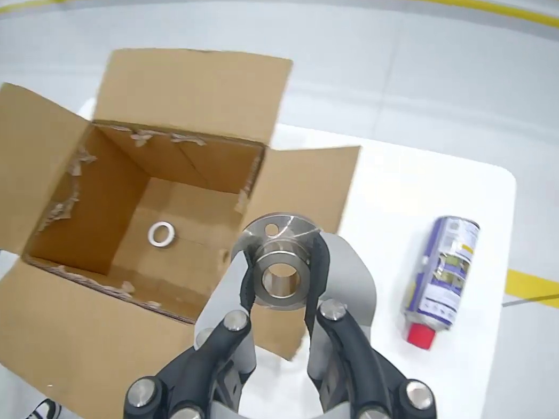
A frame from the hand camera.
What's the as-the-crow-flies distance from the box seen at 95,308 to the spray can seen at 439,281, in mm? 432 millimeters
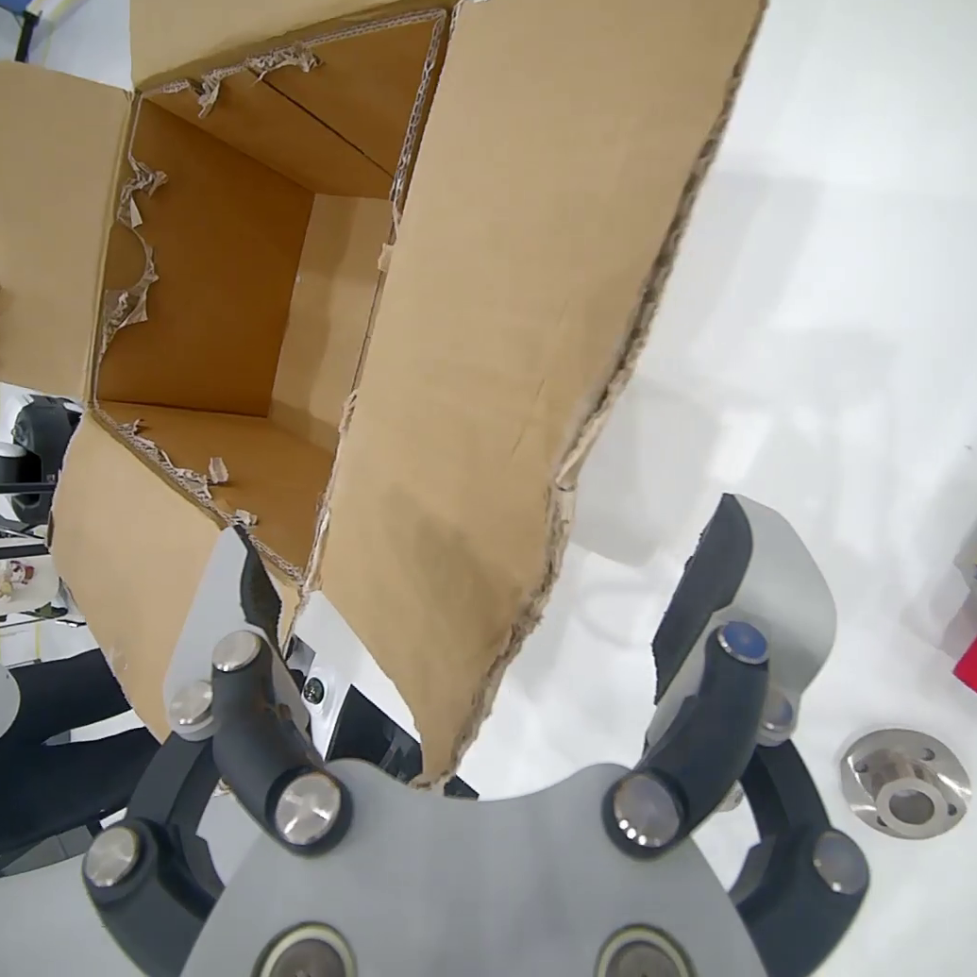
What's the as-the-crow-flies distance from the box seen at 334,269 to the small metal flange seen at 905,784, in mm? 524 millimeters
